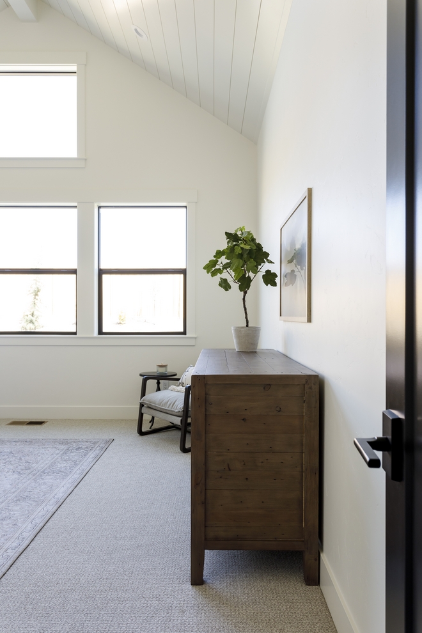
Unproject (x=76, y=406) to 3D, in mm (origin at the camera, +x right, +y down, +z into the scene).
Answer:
(-1423, 950, 4469)

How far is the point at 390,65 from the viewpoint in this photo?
2.42ft

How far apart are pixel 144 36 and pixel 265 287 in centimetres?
246

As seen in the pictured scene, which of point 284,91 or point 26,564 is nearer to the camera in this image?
point 26,564

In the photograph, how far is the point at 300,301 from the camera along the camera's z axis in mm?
2072

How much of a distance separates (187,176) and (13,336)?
2493mm

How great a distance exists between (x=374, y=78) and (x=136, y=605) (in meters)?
1.92

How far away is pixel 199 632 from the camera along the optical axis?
57.6 inches

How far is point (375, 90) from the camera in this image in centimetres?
109

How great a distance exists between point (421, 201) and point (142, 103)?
4.43 metres

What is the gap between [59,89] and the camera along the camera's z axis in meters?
4.50

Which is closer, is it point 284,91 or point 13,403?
point 284,91

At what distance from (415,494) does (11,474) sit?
2.96 metres

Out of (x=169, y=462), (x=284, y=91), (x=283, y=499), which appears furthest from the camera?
(x=169, y=462)

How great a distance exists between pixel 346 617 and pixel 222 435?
0.72m

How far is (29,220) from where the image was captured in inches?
179

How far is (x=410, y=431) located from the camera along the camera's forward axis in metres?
0.68

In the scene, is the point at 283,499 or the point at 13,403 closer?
the point at 283,499

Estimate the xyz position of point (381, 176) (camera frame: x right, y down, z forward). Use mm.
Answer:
(425, -350, 1054)

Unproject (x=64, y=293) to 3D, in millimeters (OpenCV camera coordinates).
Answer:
(-1582, -252, 4559)

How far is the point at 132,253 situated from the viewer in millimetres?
4559

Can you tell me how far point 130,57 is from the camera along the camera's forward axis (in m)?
4.33

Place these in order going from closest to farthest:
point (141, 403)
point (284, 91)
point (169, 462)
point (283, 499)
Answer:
point (283, 499)
point (284, 91)
point (169, 462)
point (141, 403)
